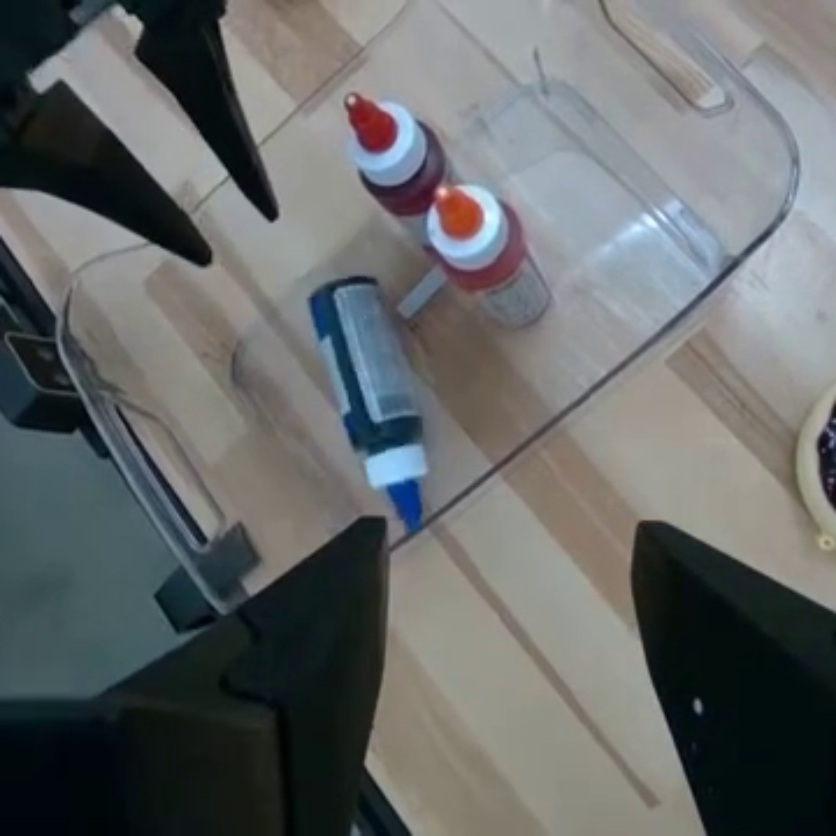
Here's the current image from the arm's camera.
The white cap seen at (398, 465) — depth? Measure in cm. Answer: around 33.9 centimetres
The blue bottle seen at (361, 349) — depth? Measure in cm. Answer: around 34.5 centimetres
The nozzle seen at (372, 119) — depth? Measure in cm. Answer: around 27.1 centimetres
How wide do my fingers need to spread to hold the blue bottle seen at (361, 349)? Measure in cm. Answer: around 3.5 centimetres
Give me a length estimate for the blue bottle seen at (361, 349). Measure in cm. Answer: around 12.0 centimetres
